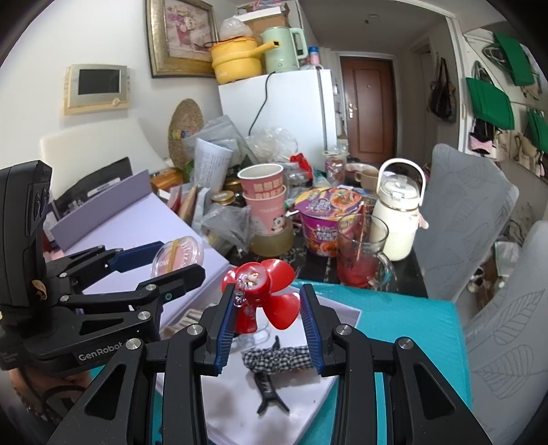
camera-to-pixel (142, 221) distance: 32.9 cm
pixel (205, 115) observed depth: 83.3 cm
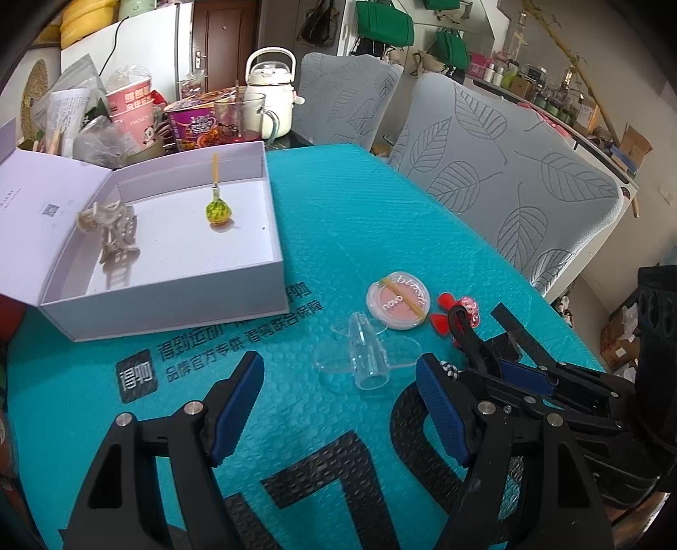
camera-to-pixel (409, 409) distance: 16.5 cm
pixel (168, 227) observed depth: 24.4 cm
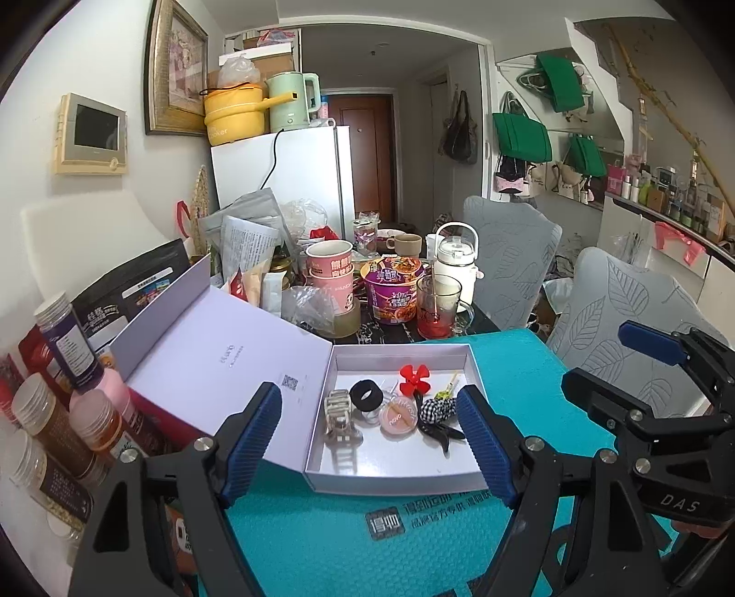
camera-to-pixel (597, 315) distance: 45.0 cm
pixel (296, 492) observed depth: 29.0 cm
